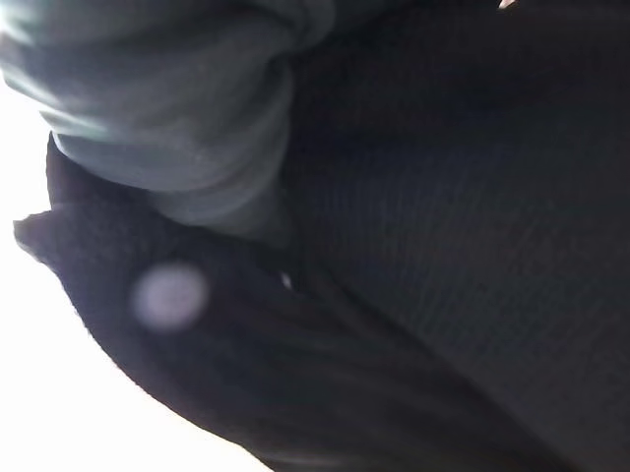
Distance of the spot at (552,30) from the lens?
60 millimeters.
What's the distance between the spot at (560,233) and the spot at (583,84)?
29 millimeters.
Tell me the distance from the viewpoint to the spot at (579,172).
61 millimeters.
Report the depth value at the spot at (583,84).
60 millimeters.
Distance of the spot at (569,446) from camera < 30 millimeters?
Nope.
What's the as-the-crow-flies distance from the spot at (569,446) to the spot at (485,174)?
71 millimeters.
